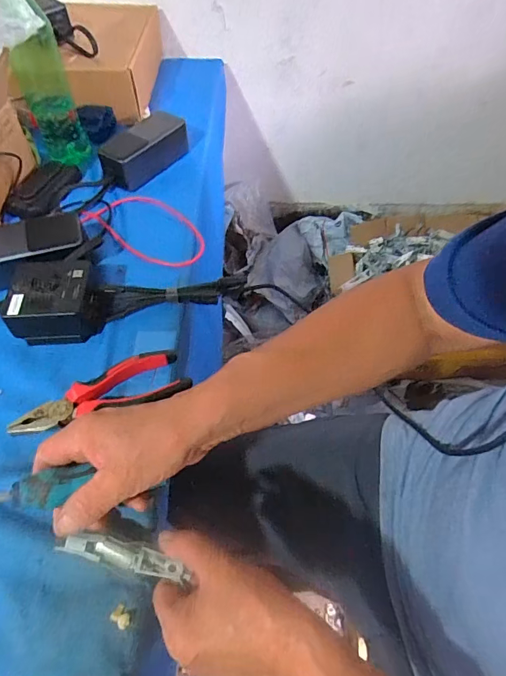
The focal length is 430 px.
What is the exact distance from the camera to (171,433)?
0.964 feet

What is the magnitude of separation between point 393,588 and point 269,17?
891 millimetres

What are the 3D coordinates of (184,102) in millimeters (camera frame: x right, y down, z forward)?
(-139, -474, 863)

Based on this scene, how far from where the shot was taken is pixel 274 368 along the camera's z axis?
0.325m

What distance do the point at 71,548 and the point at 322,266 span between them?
0.945 metres

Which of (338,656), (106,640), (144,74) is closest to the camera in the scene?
(338,656)

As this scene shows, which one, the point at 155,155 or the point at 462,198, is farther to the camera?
the point at 462,198

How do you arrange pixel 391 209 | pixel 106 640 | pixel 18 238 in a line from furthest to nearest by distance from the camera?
pixel 391 209
pixel 18 238
pixel 106 640

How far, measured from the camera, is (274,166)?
1.004 meters

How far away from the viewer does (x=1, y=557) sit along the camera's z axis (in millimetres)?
324

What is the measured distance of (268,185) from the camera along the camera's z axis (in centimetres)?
103.0

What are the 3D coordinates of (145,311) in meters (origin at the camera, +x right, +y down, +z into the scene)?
(-0.114, -0.028, 0.453)

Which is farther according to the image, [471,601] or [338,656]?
[471,601]

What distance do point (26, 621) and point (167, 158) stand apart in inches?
21.27

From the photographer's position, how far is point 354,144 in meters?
0.977

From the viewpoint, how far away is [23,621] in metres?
0.305

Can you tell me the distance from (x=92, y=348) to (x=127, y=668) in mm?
265

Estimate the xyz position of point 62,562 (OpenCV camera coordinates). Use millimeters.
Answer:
(-144, 170, 324)

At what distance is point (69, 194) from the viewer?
561 millimetres

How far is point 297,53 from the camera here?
81.3 centimetres

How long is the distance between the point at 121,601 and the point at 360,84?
3.126 ft

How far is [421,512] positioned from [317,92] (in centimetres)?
82.3

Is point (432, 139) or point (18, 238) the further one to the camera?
point (432, 139)
